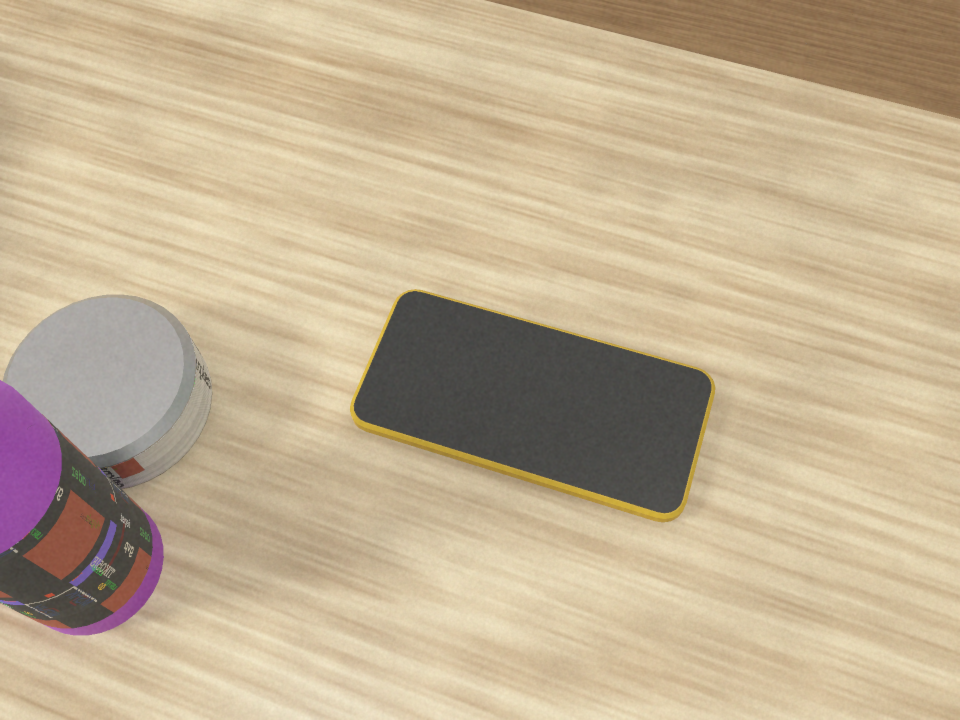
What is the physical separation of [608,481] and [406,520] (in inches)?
3.52

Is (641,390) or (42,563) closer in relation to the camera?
(42,563)

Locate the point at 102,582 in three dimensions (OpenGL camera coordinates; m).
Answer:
(-0.145, -0.085, -0.382)

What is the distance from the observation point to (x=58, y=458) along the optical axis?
0.332 m

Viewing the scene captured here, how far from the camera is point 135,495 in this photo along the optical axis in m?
0.444

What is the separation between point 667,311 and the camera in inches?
18.79

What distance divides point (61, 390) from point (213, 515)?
84 mm

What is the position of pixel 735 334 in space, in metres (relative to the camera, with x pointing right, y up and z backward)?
(0.121, 0.012, -0.471)

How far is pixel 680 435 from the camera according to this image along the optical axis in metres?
0.440

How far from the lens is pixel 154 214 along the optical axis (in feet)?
1.680

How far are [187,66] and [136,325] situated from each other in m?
0.188

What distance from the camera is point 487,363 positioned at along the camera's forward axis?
0.459m

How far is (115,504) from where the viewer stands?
14.97 inches

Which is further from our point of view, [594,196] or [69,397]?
[594,196]

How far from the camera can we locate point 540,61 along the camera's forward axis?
21.67 inches

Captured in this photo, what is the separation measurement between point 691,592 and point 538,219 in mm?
198

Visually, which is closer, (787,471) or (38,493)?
(38,493)
